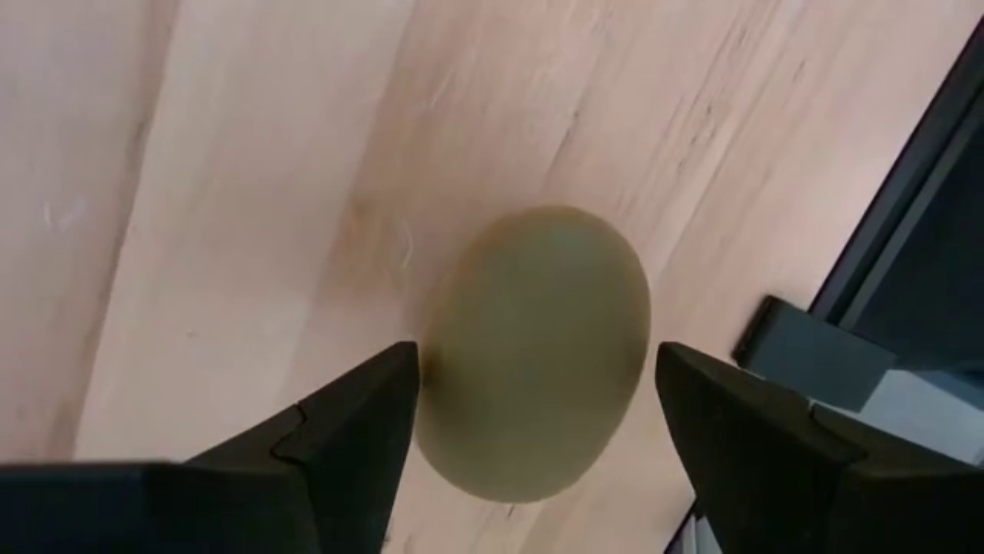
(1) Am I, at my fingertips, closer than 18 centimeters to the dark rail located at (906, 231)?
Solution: yes
